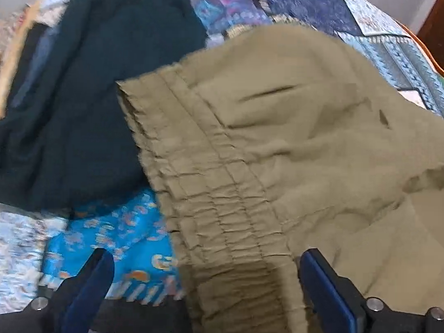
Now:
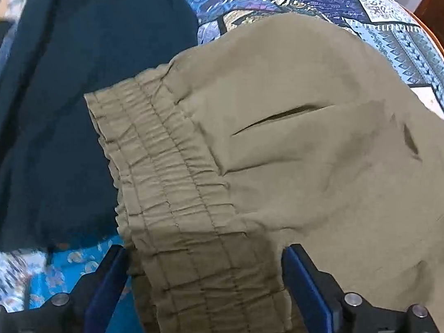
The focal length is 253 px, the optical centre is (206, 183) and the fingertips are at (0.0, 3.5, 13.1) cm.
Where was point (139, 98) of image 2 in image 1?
[160, 83]
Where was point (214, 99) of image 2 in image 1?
[218, 84]
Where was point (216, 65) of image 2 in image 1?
[220, 62]
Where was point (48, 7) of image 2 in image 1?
[83, 15]
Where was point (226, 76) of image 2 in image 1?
[228, 68]
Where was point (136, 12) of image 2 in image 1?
[156, 24]
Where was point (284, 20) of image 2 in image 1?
[277, 28]
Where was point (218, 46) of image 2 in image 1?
[222, 47]
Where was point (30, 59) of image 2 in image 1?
[69, 54]
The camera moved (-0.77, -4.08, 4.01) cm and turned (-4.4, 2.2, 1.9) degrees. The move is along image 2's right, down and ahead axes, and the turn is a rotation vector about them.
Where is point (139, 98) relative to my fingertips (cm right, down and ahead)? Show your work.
In image 1: (160, 83)
Lens distortion: small
Without the rotation = (160, 83) rotated by (4.4, -2.2, -1.9) degrees = (144, 61)
Parallax in y = 61 − 98 = -37 px
Pixels from centre = 61 − 183 = -122 px
Depth = (focal length × move down − pixels from centre × move ahead) ÷ parallax = (253 × (-4.08) − (-122) × 4.01) ÷ (-37) = (-1032.24 − (-489.22)) ÷ (-37) = -543.02 ÷ (-37) = 14.7 cm
Right of the camera ≈ -4.1 cm
Down from the camera ≈ -5.2 cm
From the fingertips = (right, down, depth) − fingertips = (-4.1, -5.2, 14.7) − (0.0, 3.5, 13.1) = (-4.1, -8.7, 1.6) cm
Is that point where the fingertips would close? no
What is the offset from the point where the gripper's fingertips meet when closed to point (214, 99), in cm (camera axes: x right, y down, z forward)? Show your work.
In image 1: (218, 84)
Lens distortion: too large to triangulate
Depth by eye ≈ 14.5 cm
Right of the camera ≈ 0.5 cm
Down from the camera ≈ -5.0 cm
From the fingertips = (right, down, depth) − fingertips = (0.5, -5.0, 14.5) − (0.0, 3.5, 13.1) = (0.5, -8.5, 1.4) cm
Is that point where the fingertips would close? no
